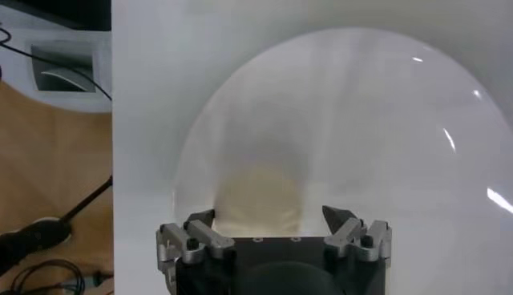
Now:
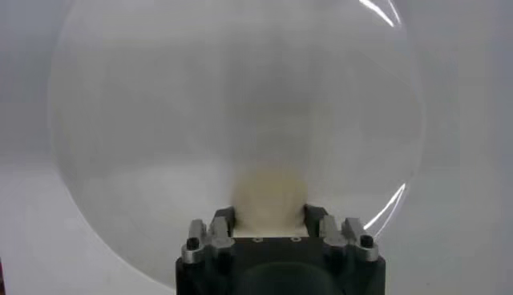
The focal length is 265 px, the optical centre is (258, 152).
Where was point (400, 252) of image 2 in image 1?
out of view
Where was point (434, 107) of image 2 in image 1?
out of view
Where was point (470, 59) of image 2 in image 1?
out of view
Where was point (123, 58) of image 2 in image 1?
[237, 147]
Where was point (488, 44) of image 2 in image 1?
out of view
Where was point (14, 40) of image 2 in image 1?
[150, 122]
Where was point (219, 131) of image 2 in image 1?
[310, 217]
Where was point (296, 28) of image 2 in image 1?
[397, 130]
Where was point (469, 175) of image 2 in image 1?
out of view
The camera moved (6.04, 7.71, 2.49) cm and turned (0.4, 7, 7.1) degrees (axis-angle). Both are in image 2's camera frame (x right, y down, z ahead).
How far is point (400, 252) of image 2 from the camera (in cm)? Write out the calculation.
Same point in image 1: out of view, so can't triangulate
Depth by eye ≈ 27.4 cm
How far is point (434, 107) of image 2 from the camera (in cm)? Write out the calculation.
Same point in image 1: out of view, so can't triangulate
Depth by eye ≈ 26.7 cm
